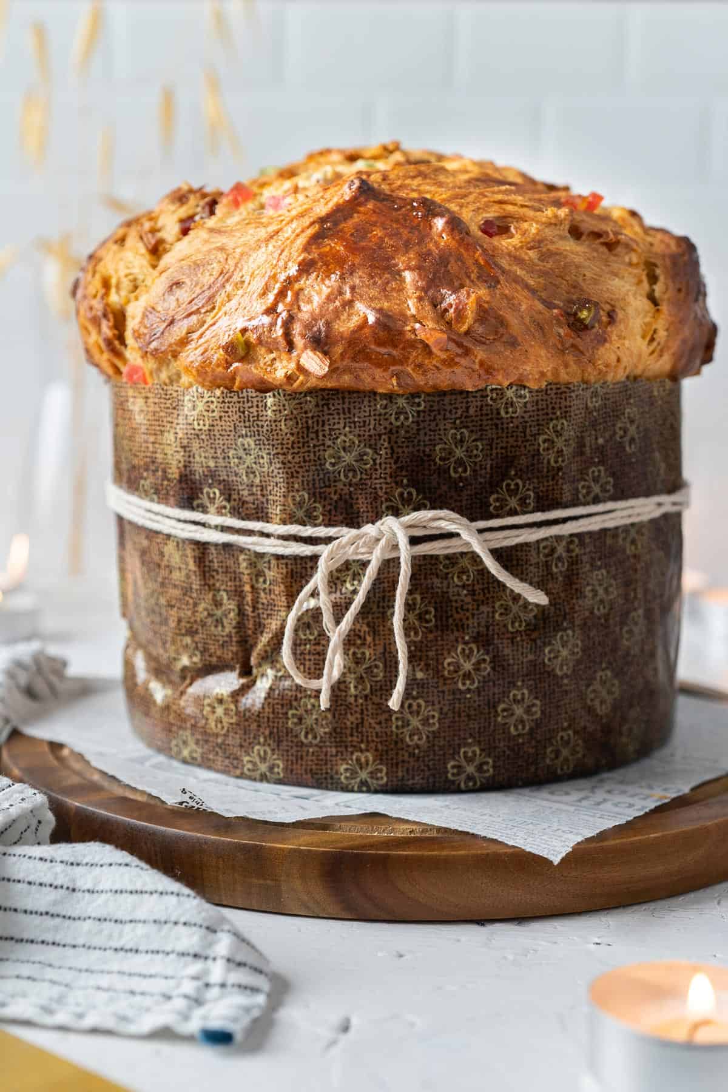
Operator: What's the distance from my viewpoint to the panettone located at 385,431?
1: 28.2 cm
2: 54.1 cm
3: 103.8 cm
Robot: 2
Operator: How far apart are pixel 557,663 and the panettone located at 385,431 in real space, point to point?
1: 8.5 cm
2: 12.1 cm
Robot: 1
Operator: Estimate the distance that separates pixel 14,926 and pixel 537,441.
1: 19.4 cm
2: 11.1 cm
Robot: 1
